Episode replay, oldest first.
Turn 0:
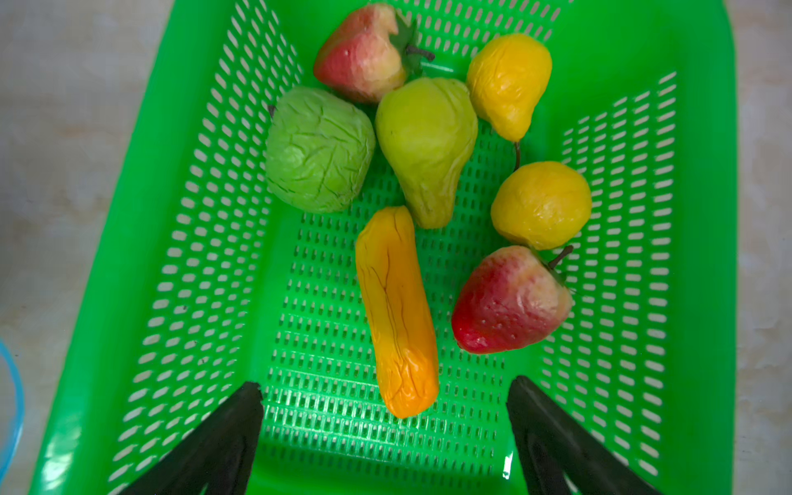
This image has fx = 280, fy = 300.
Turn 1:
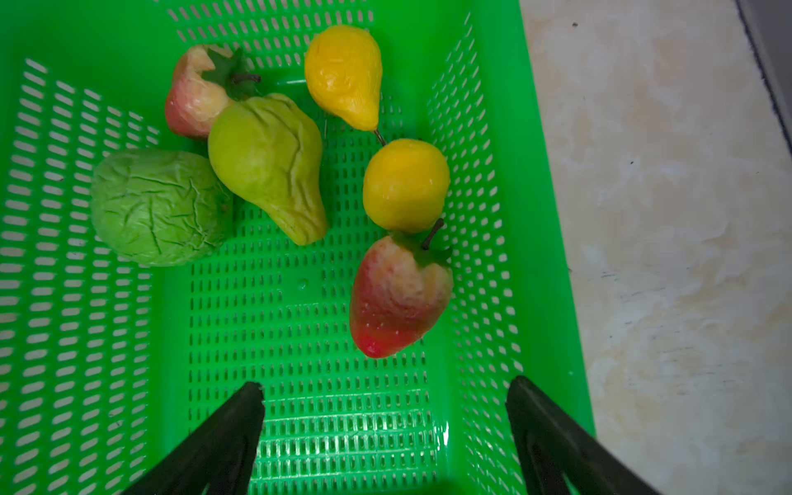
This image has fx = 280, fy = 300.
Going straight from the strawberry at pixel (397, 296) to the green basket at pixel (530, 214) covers 0.075 metres.
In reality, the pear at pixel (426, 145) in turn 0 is 0.054 metres wide.
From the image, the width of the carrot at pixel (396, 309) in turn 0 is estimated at 0.038 metres.
